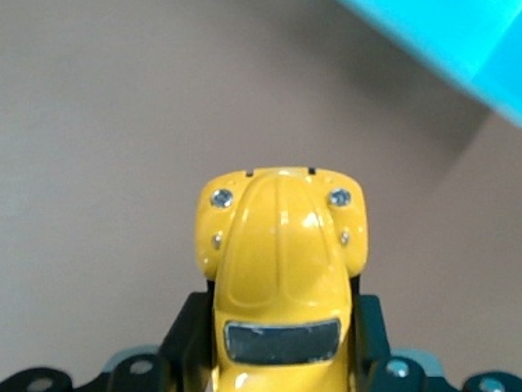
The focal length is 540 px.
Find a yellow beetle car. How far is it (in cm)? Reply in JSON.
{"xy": [280, 232], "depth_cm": 13.4}
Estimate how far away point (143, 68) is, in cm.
42.0
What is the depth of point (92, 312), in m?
0.454
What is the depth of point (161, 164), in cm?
44.0
